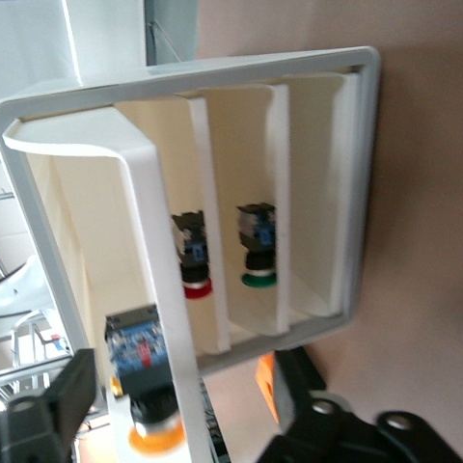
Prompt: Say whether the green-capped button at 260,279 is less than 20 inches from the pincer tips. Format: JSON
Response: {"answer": true}

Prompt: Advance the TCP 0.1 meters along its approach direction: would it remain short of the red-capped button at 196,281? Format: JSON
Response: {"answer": true}

